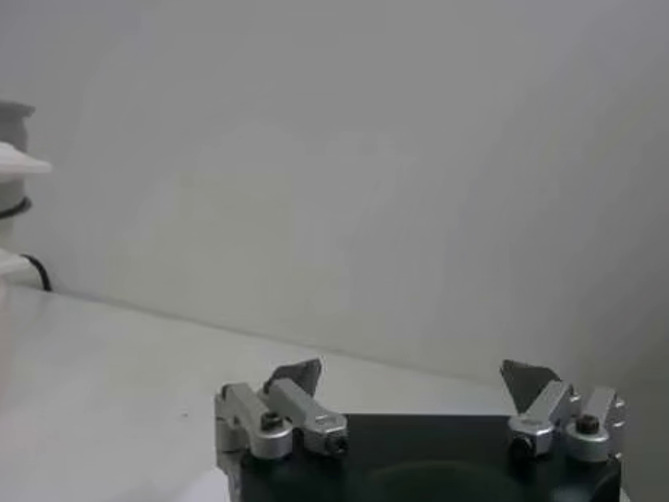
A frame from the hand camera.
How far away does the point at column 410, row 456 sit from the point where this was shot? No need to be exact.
14 cm

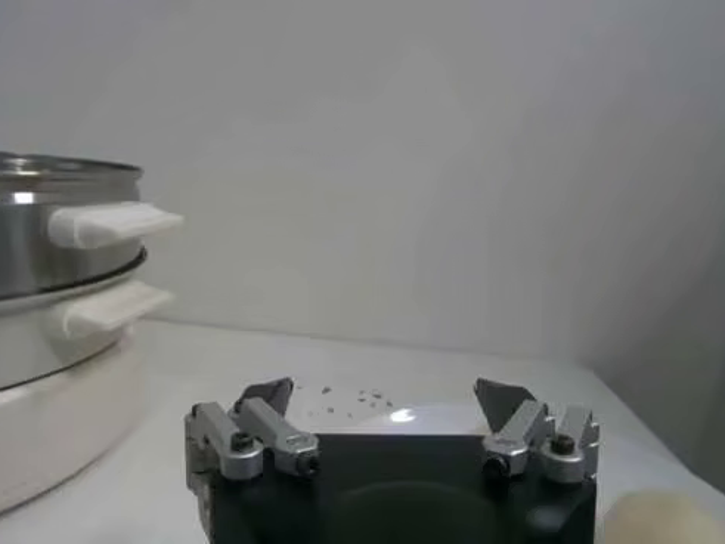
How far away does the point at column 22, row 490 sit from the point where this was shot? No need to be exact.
31 cm

